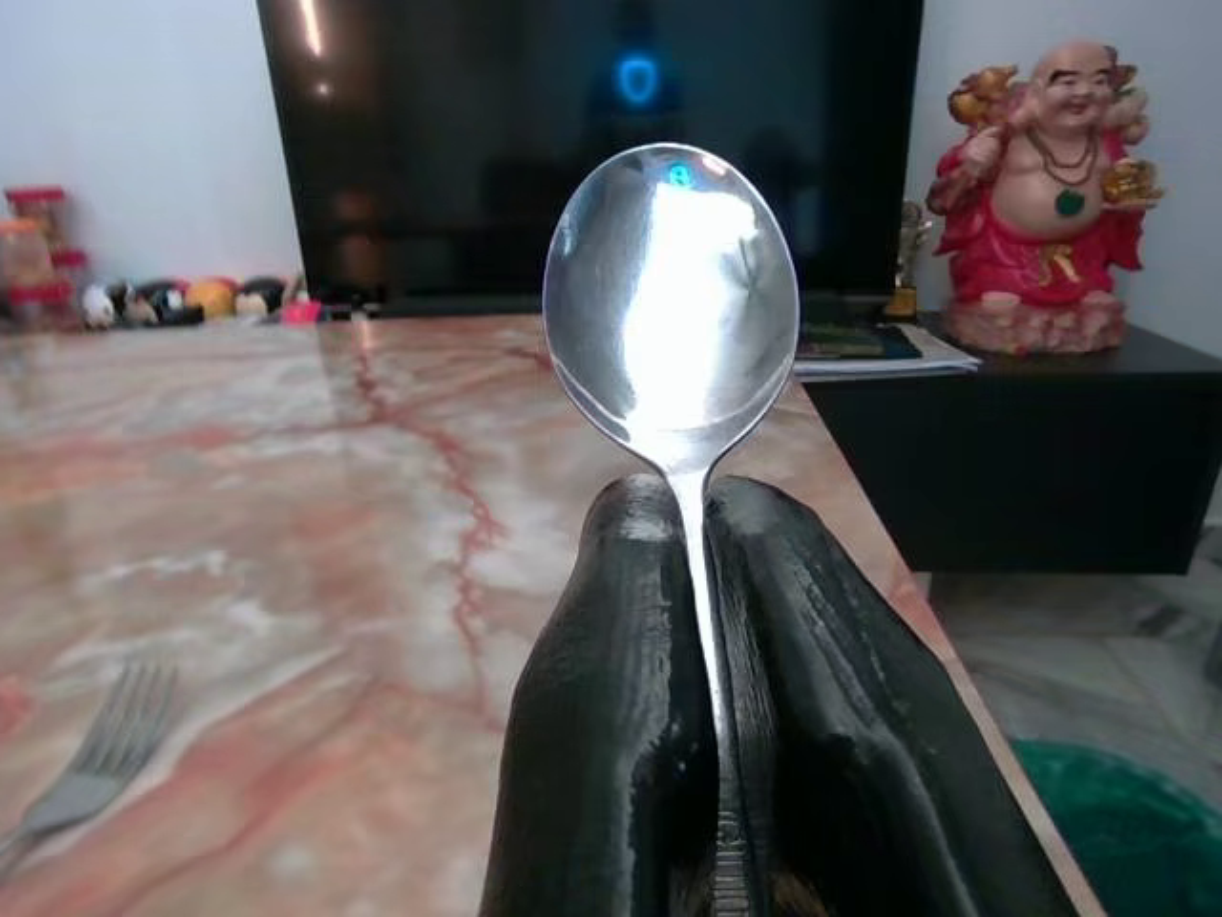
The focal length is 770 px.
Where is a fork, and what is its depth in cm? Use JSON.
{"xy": [128, 725], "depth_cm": 24.7}
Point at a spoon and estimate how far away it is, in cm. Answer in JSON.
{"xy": [669, 281], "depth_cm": 12.1}
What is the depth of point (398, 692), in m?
0.257
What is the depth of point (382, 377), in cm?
61.3
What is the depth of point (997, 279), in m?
1.142
